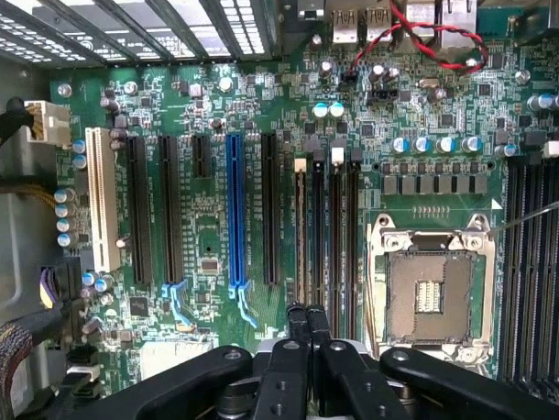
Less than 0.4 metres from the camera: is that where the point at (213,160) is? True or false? True.
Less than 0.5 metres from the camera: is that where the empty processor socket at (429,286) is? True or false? True.
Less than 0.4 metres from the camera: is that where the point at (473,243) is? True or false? True.
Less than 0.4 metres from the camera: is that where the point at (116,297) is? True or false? True.
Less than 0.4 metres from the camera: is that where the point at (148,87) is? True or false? True.
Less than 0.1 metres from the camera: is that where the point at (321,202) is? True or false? False.
